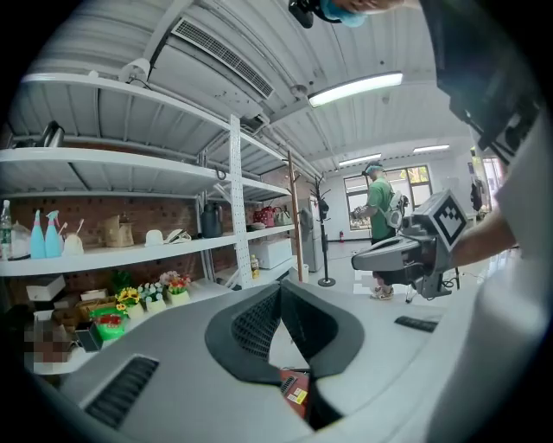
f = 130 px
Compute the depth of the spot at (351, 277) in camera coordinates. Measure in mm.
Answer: 2014mm
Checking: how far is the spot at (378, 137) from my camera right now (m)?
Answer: 2.501m
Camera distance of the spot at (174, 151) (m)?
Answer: 0.952m
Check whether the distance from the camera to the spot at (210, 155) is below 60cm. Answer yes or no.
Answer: No
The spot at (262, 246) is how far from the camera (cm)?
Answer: 129.0cm
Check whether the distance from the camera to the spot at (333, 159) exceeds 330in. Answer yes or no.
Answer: No
